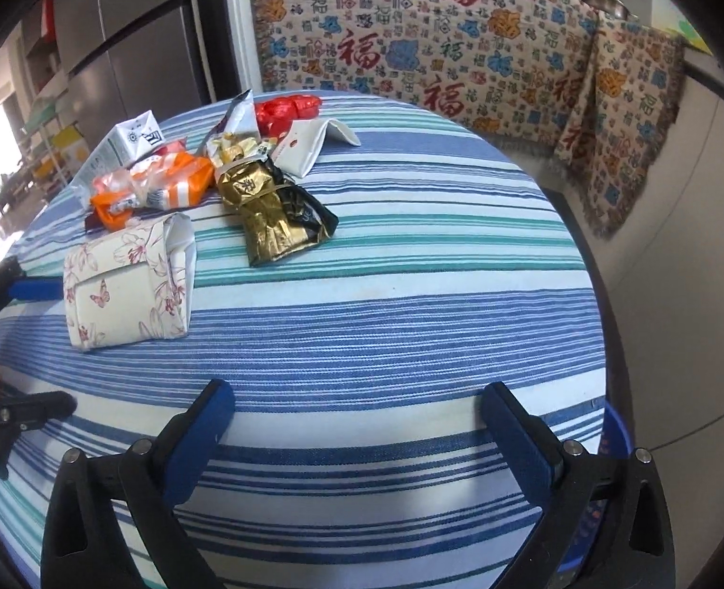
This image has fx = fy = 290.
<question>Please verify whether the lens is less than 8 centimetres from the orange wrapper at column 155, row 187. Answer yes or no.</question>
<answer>no</answer>
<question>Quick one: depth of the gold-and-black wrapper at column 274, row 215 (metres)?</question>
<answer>Somewhere near 0.148 metres.</answer>
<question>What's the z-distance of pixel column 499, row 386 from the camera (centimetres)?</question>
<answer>9.9 centimetres from the camera.</answer>
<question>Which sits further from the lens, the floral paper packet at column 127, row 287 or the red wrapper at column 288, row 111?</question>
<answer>Probably the red wrapper.</answer>
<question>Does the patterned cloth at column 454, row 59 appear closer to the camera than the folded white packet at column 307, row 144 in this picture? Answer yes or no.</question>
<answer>no</answer>
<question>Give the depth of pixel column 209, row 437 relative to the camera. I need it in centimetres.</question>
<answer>Its depth is about 8.3 centimetres.</answer>
